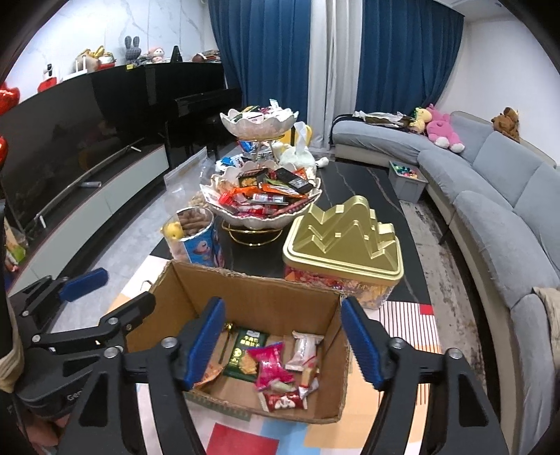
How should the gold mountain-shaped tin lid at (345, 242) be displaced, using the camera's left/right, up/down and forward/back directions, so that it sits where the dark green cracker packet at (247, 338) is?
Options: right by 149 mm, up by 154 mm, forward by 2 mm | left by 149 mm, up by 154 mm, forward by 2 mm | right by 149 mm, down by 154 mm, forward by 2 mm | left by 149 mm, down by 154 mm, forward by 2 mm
left by 149 mm, down by 154 mm, forward by 2 mm

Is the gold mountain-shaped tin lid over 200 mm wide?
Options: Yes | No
No

